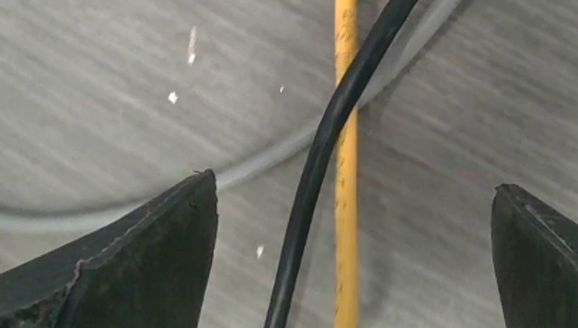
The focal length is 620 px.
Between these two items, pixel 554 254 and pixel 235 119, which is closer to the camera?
pixel 554 254

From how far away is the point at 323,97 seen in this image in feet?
0.595

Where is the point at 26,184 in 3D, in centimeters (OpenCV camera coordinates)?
(-9.0, 0.7, 22.6)

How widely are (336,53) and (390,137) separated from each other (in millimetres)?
29

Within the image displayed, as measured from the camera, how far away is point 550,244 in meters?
0.100

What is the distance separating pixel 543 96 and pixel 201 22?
104mm

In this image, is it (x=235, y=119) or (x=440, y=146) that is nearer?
(x=440, y=146)

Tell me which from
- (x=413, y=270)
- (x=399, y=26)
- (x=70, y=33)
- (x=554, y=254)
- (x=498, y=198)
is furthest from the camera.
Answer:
(x=70, y=33)

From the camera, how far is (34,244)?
0.230 metres

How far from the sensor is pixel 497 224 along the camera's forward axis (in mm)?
139

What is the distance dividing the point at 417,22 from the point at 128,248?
0.337 feet

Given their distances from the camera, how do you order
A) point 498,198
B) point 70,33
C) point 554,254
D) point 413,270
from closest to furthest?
point 554,254 → point 498,198 → point 413,270 → point 70,33

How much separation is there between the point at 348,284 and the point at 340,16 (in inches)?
3.06

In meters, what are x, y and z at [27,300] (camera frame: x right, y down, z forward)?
(-0.032, 0.017, 0.082)

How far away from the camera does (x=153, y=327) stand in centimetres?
11.4

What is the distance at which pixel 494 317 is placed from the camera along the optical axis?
174mm

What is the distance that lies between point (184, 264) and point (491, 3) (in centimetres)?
10.3

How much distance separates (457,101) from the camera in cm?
16.7

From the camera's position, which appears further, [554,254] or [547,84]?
[547,84]

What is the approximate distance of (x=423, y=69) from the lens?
169 millimetres

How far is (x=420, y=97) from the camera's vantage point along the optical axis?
0.171m

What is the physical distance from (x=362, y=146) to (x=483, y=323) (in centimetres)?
6.2

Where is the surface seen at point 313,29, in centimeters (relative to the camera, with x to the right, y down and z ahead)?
(0.8, -3.9, 17.9)
